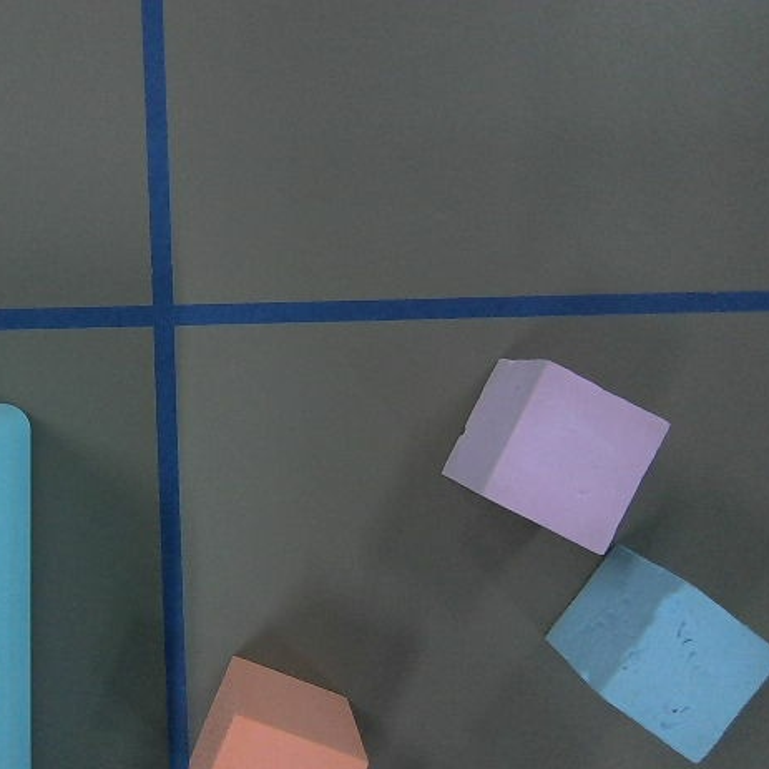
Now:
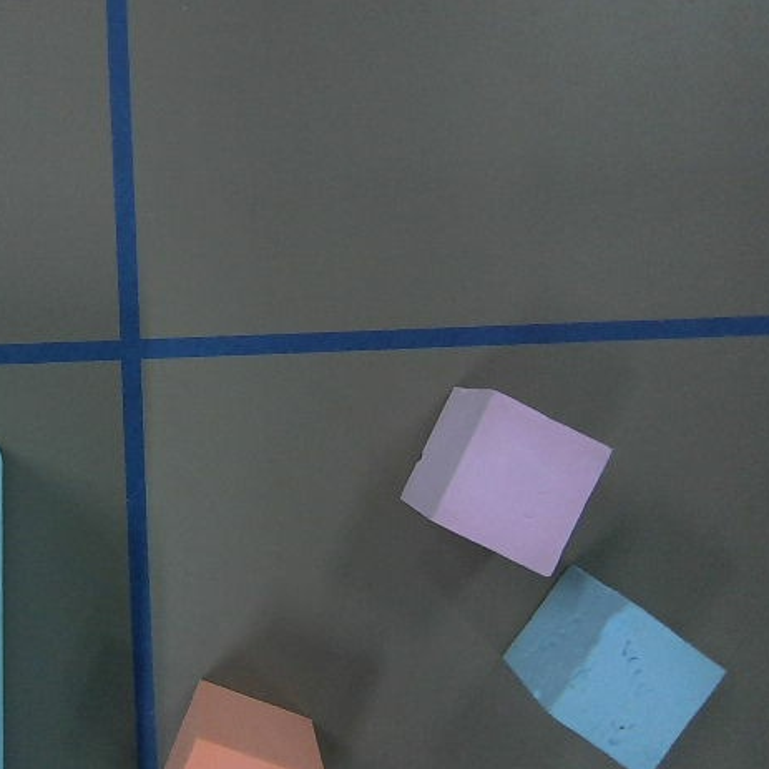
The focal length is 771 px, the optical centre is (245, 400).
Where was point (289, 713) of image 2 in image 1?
[324, 691]
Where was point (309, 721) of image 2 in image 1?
[346, 700]
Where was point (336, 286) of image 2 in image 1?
[379, 250]
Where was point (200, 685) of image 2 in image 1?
[233, 661]
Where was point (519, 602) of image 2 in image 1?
[563, 580]
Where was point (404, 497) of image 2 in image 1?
[446, 471]
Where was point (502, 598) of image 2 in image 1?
[546, 577]
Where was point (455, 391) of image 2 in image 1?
[501, 362]
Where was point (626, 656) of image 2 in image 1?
[680, 638]
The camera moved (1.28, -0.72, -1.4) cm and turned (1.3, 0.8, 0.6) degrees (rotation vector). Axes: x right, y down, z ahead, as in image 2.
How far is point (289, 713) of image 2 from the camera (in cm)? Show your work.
Match in image 1: (324, 691)
Lens distortion: small
With the camera's turn undone = (324, 691) rotated by (-1.3, -0.8, -0.6) degrees = (317, 710)
Parallax in x = 317 - 289 = 28 px
Pixels from centre = 317 - 245 = 72 px
Depth = (focal length · move right - pixels from centre · move ahead) / parallax = (771 · 1.28 - 72 · (-1.4)) / 28 = (986.88 - (-100.8)) / 28 = 1087.68 / 28 = 38.8 cm
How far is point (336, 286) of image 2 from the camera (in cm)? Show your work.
Match in image 1: (379, 250)
Lens distortion: small
With the camera's turn undone = (379, 250) rotated by (-1.3, -0.8, -0.6) degrees = (366, 267)
Parallax in x = 366 - 336 = 30 px
Pixels from centre = 366 - 245 = 121 px
Depth = (focal length · move right - pixels from centre · move ahead) / parallax = (771 · 1.28 - 121 · (-1.4)) / 30 = (986.88 - (-169.4)) / 30 = 1156.28 / 30 = 38.5 cm
